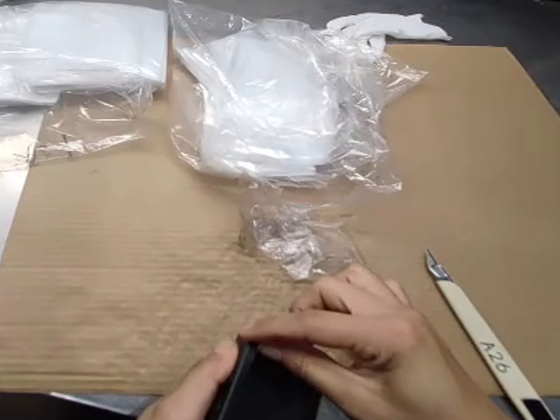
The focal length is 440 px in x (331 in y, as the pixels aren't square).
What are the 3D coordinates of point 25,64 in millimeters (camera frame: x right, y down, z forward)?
(-241, -177, 355)

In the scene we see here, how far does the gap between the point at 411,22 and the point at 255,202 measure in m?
0.393

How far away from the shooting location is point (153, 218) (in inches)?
14.61

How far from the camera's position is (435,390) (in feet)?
0.772

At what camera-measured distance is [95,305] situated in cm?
34.1

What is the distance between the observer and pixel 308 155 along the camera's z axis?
1.362 ft

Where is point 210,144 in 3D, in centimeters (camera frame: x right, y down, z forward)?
(-6.2, -7.6, 39.1)

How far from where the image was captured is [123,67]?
15.09 inches

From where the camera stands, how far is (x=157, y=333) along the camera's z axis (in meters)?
0.348

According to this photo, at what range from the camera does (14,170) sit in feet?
1.191

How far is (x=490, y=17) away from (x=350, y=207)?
445 mm

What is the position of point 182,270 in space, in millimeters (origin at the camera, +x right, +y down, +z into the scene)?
(-78, 61, 366)

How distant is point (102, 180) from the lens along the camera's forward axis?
372 mm

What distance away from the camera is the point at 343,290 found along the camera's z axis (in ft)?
0.892
